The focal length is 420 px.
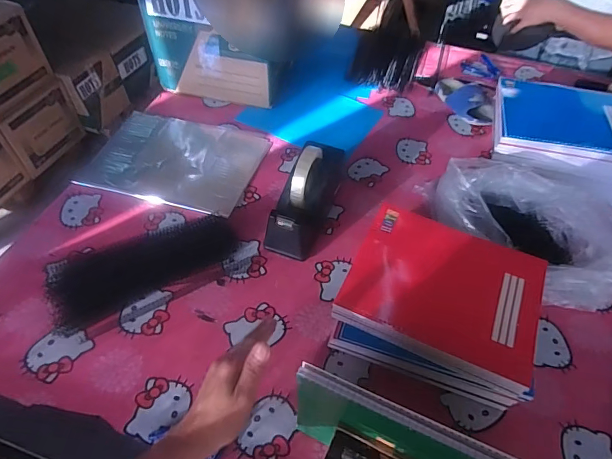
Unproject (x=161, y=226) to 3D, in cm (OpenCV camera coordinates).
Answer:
(-25.8, -0.5, 74.4)

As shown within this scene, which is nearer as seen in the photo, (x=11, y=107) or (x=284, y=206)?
(x=284, y=206)

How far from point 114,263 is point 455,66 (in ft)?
3.295

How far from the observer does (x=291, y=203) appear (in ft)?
2.260

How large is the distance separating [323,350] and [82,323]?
356mm

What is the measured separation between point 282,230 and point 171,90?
565mm

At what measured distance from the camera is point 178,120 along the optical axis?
96.0cm

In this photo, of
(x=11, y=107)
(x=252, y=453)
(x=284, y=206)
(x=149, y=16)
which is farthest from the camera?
(x=11, y=107)

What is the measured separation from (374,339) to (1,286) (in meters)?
0.576

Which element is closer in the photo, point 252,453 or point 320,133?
point 252,453

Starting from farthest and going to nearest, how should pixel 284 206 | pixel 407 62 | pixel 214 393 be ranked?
1. pixel 407 62
2. pixel 284 206
3. pixel 214 393

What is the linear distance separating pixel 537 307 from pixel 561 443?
0.587ft

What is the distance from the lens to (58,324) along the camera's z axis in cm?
61.4

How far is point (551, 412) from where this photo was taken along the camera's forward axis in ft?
1.841

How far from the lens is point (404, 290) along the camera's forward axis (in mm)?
551

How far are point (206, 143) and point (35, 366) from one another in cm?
52.4

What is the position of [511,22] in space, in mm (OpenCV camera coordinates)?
(594, -599, 1191)

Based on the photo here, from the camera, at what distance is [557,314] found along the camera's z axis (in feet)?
2.155

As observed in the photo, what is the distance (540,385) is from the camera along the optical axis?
0.583 metres

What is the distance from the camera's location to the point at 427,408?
559 mm

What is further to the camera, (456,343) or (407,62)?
(407,62)

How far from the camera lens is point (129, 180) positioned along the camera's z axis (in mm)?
816

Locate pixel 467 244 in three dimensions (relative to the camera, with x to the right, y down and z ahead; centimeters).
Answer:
(24.0, 2.2, 61.0)
